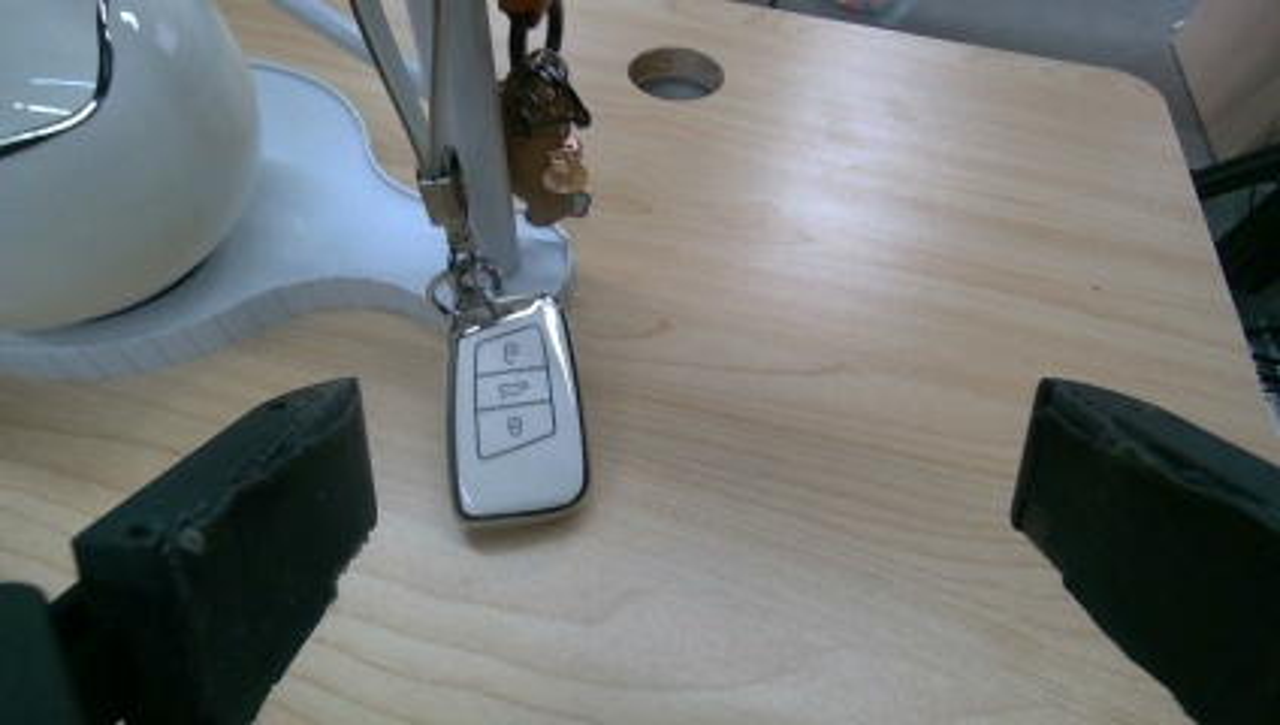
If each half of the frame held a separate inventory, which half's inventory, right or left, would be missing the white stand at column 336, row 246?
=> right
Trimming one side off the image so that the part of the white stand at column 336, row 246 is cut out, which side goes, the left or right?
=> left
